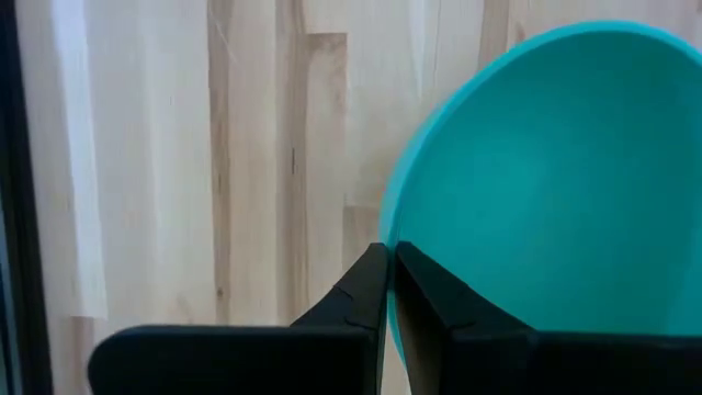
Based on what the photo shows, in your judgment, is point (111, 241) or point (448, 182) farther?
point (111, 241)

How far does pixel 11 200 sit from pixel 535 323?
32.8 centimetres

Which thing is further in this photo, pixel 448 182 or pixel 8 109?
pixel 8 109

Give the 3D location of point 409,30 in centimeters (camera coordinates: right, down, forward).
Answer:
(2.9, -9.1, 18.8)

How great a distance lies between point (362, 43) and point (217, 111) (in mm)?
94

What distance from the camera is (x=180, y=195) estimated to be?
22.2 centimetres

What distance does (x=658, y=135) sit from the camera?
13.0 centimetres

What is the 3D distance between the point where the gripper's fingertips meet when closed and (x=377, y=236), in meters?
0.10

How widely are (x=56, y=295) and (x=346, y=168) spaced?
22.7cm

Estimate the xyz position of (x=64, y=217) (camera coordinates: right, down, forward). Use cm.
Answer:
(-19.7, 1.1, 23.8)

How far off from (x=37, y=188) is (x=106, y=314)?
0.10 m

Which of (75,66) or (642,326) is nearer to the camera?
(642,326)

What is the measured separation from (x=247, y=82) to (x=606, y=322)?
21.3cm

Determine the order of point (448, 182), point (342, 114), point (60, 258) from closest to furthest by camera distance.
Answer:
point (448, 182) < point (342, 114) < point (60, 258)

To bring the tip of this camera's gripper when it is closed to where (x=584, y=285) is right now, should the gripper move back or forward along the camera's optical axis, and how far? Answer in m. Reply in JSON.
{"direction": "forward", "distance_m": 0.035}

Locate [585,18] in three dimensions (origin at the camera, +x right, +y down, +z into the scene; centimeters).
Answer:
(11.4, -9.1, 17.4)

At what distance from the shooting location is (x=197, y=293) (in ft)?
0.76

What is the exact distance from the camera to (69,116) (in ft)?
0.74

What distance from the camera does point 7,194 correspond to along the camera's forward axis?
0.786ft

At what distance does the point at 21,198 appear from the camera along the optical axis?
0.789ft

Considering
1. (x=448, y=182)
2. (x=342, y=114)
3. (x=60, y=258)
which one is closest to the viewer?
(x=448, y=182)

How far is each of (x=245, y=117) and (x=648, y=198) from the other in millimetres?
199

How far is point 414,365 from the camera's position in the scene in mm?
80

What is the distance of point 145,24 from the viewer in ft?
0.69

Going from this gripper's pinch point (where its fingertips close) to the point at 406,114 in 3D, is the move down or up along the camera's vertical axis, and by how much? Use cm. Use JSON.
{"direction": "up", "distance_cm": 6.7}

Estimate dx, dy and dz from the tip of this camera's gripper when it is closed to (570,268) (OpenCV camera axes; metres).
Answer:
(0.079, 0.008, 0.035)

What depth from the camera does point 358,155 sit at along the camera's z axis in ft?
0.66
